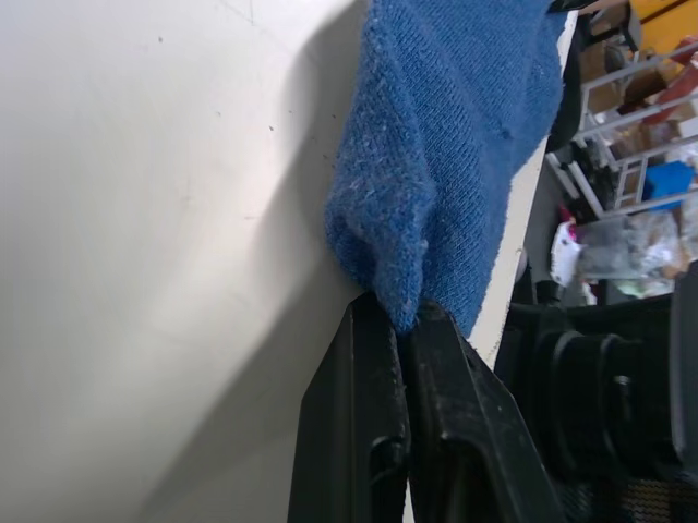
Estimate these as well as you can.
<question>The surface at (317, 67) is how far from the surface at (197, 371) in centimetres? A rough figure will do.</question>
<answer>7</answer>
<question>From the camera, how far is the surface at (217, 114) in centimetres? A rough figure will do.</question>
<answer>8</answer>
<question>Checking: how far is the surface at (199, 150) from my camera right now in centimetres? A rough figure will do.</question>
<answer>8</answer>
